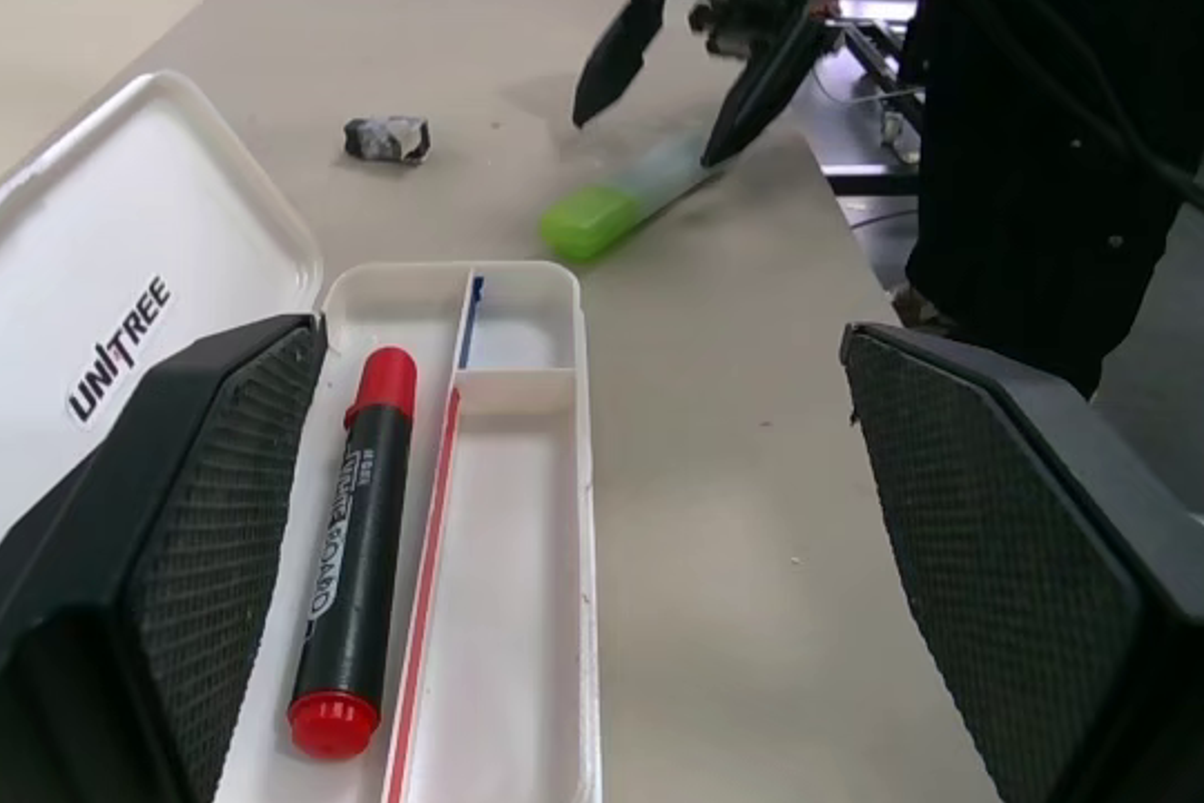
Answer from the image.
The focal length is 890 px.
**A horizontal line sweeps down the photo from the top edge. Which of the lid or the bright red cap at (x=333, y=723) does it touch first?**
the lid

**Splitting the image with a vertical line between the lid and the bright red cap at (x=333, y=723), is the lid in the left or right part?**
left

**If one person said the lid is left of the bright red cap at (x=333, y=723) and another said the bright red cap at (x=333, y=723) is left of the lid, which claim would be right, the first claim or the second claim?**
the first claim

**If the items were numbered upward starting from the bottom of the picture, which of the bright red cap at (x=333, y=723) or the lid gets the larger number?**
the lid

